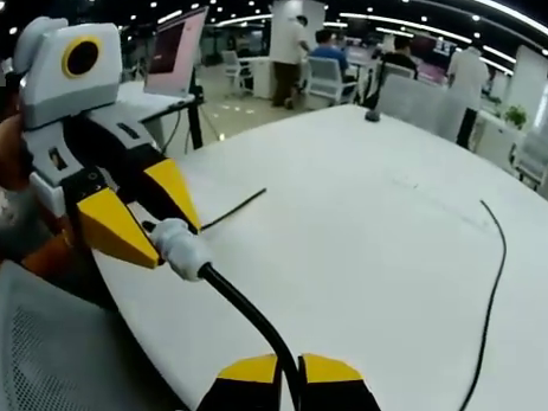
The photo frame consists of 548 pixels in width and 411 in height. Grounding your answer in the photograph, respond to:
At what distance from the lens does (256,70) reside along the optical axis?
3720 mm

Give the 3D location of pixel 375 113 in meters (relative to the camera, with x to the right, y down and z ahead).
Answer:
(0.414, -0.392, 0.930)

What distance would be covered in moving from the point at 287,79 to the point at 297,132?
3051 millimetres

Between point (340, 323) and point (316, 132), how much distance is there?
63.0 centimetres

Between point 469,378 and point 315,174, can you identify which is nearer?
point 469,378

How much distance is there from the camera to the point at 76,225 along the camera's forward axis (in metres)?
0.10

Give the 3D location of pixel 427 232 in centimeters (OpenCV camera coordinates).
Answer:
(28.1, 4.3, 39.5)

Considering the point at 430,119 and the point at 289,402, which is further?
the point at 430,119

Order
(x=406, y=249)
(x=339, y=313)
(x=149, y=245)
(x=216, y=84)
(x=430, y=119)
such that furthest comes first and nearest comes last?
(x=216, y=84) → (x=430, y=119) → (x=406, y=249) → (x=339, y=313) → (x=149, y=245)

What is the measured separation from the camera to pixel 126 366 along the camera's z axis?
0.681 ft

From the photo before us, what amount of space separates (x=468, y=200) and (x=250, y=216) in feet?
1.76

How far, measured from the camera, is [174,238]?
0.11 m

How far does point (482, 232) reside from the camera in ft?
1.30

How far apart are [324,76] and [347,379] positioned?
3.08 meters

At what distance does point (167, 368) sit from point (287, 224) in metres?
0.28

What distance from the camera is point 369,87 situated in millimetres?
2557

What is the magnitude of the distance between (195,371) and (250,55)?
5.65 metres

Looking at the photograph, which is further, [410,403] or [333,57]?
[333,57]

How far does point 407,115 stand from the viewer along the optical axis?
1024 mm

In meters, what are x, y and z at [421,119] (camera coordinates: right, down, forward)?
(0.684, -0.426, 0.982)

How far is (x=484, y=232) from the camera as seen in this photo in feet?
1.30

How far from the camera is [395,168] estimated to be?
1.943 feet

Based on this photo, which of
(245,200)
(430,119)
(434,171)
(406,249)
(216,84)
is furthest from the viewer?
(216,84)
